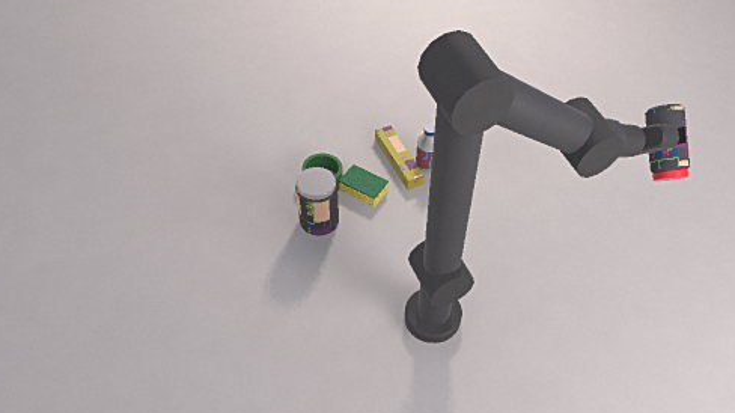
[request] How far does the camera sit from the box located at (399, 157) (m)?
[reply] 1.57 metres
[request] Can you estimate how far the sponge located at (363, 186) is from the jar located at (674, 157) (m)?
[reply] 0.70 metres
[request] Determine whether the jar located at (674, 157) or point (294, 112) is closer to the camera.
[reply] the jar located at (674, 157)
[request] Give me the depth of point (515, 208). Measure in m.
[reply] 1.52 metres
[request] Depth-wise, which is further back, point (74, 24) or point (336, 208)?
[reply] point (74, 24)
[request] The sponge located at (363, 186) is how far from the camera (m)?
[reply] 1.51 metres
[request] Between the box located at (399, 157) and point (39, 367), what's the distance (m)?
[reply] 0.86 metres
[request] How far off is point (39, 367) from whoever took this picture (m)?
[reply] 1.27 metres
